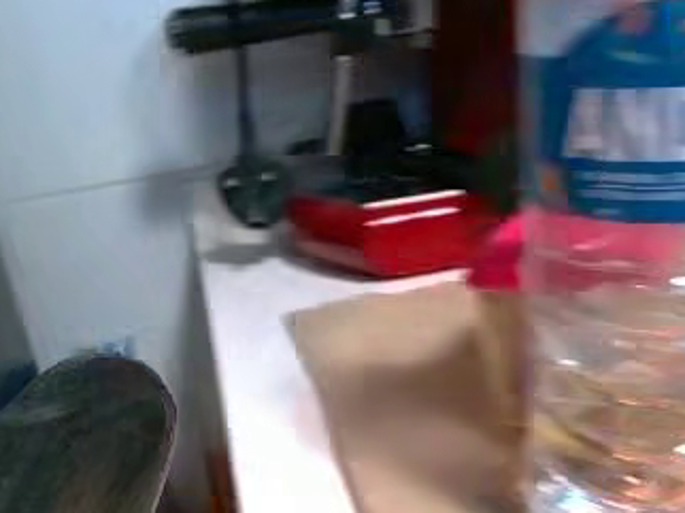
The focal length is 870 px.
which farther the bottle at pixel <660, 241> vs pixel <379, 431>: pixel <379, 431>
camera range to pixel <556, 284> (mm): 204
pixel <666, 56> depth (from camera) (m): 0.174
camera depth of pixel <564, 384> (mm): 211
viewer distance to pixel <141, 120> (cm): 63.8
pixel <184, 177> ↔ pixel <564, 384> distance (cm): 48.7
